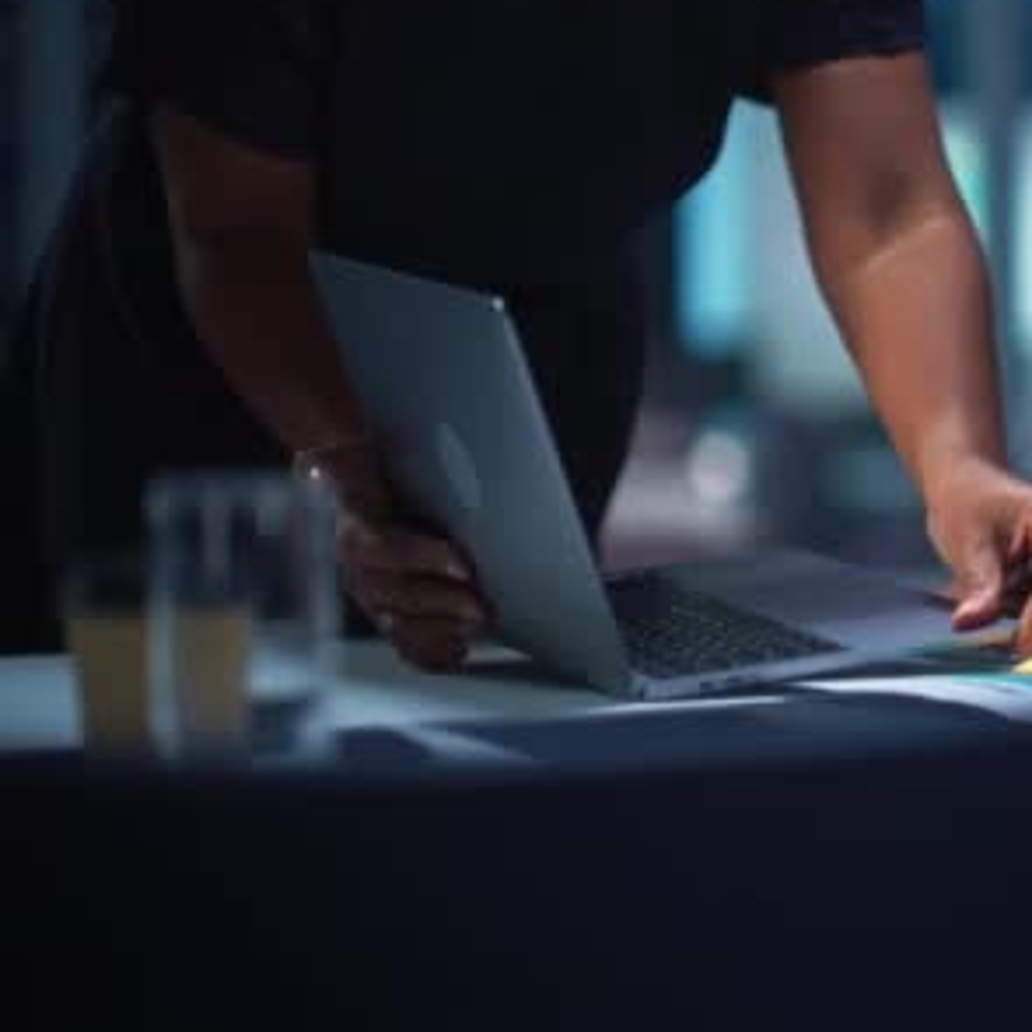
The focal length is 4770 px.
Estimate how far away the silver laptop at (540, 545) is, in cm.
221.8
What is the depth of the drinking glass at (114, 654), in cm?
196.6
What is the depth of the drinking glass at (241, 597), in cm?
195.3
